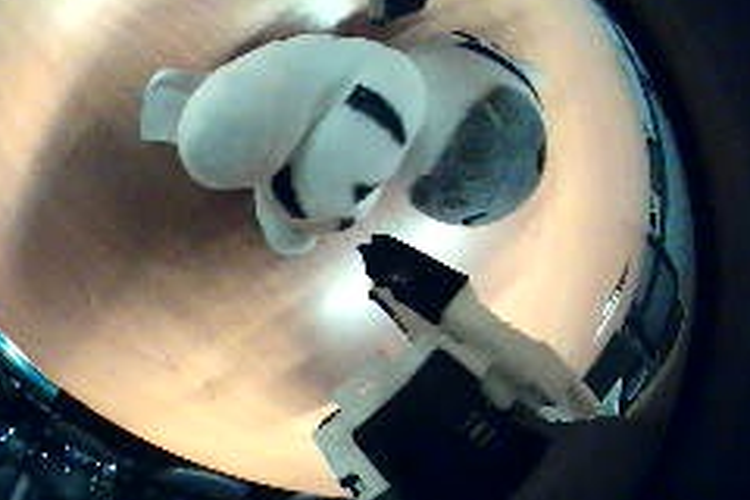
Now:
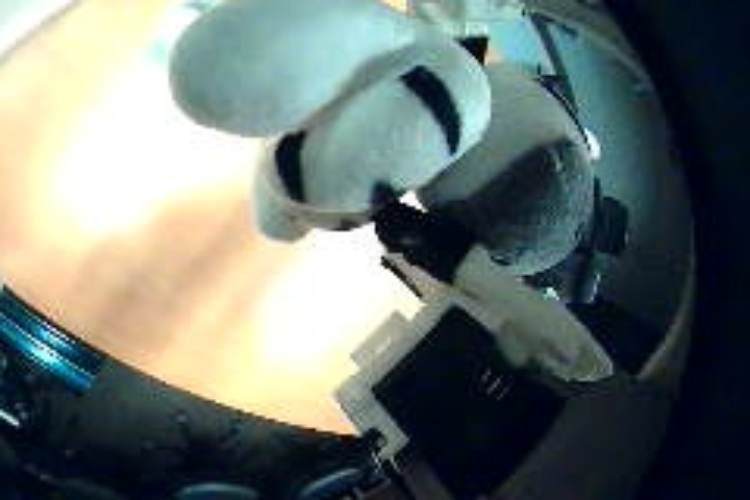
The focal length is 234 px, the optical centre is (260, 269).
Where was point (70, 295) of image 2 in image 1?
out of view
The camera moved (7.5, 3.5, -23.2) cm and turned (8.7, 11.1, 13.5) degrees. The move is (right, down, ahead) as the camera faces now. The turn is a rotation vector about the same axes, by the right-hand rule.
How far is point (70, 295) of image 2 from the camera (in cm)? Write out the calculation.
In image 1: out of view, so can't triangulate
Depth by eye ≈ 29.3 cm
